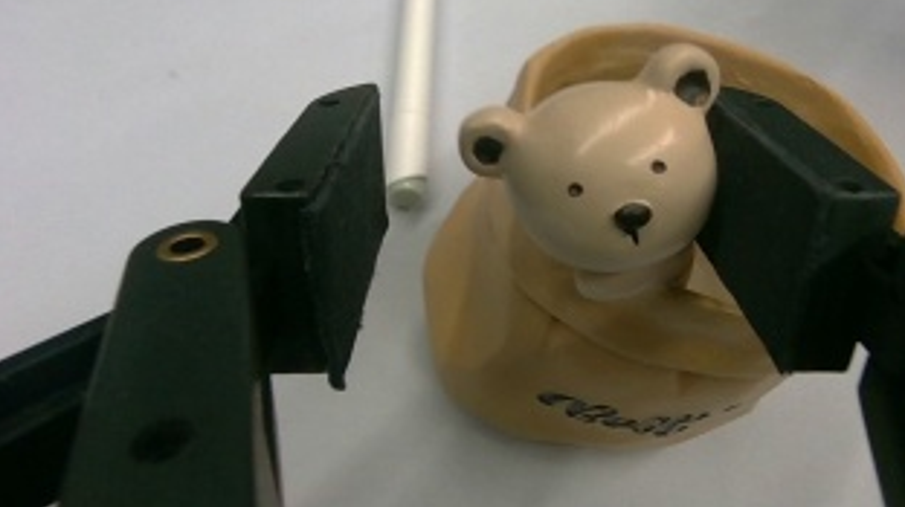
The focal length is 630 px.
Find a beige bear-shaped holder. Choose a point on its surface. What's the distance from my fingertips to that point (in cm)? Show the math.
Where the fingertips would meet: at (520, 135), depth ≈ 10.8 cm
Beige bear-shaped holder: at (601, 354), depth ≈ 11.0 cm
Ahead = object depth − fingertip depth = 11.0 − 10.8 = 0.2 cm
Right of the fingertips ≈ 1.4 cm
Down from the fingertips ≈ 3.8 cm
Distance = √(ahead² + right² + down²) = √(0.2² + 1.4² + 3.8²) = 4.1 cm
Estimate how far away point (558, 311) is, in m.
0.106
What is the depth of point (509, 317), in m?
0.118
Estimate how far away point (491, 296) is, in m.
0.122
